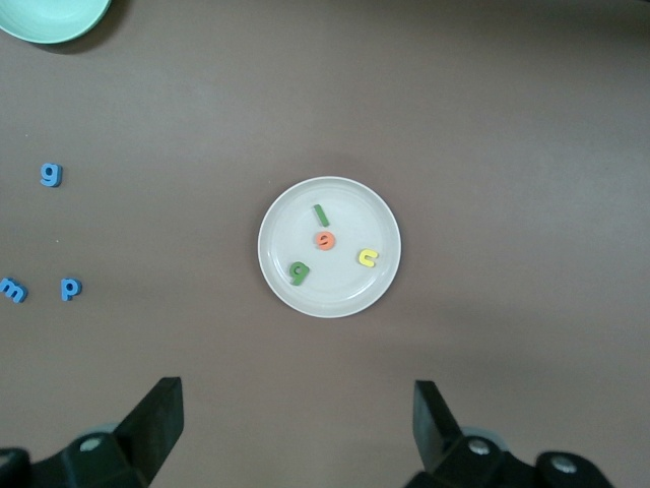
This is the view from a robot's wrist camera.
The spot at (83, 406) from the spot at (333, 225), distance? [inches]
Roughly 19.2 in.
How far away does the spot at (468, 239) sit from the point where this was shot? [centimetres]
Roughly 56.5 cm.
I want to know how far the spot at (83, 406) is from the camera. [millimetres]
Roughly 614 mm.
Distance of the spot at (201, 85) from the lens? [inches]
Roughly 21.5 in.
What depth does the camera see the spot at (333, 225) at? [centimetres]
Roughly 56.1 cm.
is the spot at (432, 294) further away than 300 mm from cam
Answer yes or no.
Yes.
